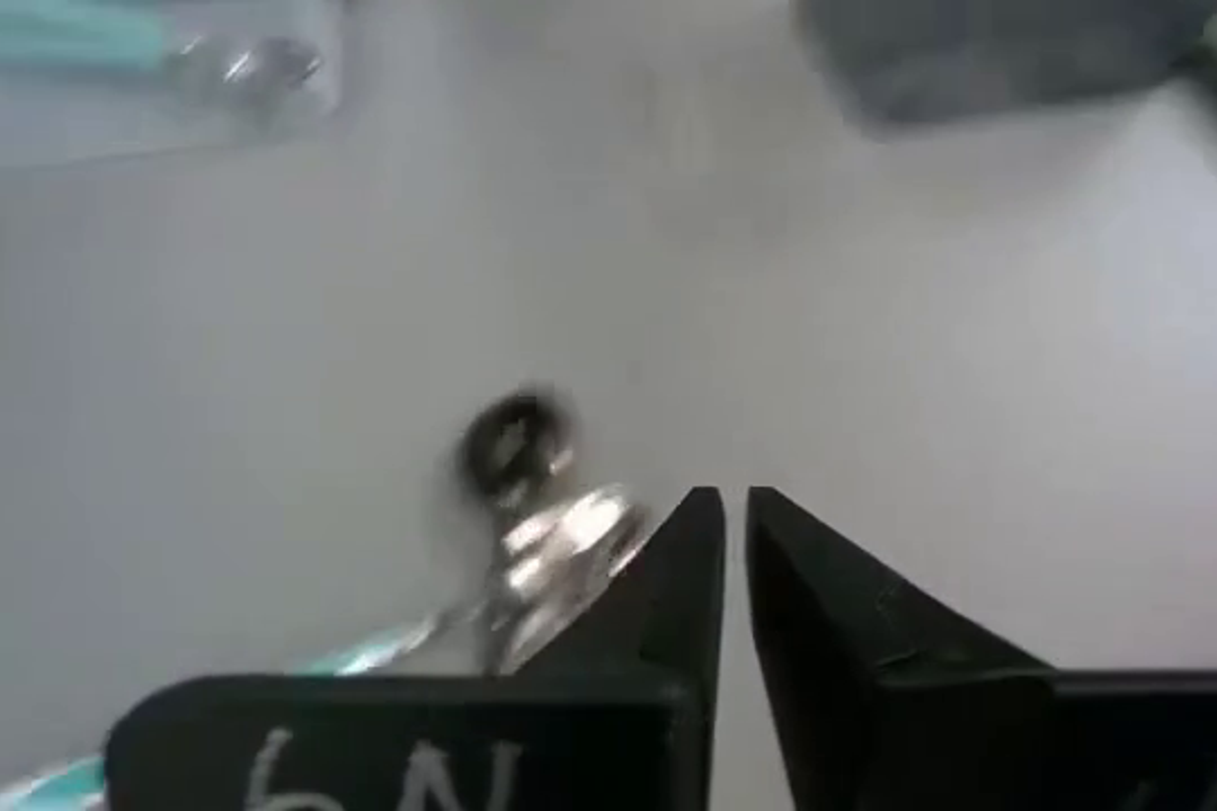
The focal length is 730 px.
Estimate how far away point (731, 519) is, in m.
0.253
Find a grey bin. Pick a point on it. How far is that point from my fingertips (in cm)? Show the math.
Where the fingertips would meet: at (746, 522), depth ≈ 10.9 cm
Grey bin: at (934, 59), depth ≈ 33.4 cm
Forward = object depth − fingertip depth = 33.4 − 10.9 = 22.5 cm
Right of the fingertips ≈ 10.9 cm
Down from the fingertips ≈ -17.5 cm
Distance = √(forward² + right² + down²) = √(22.5² + 10.9² + (-17.5)²) = 30.5 cm
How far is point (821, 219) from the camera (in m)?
0.328
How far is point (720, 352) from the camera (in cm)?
28.9
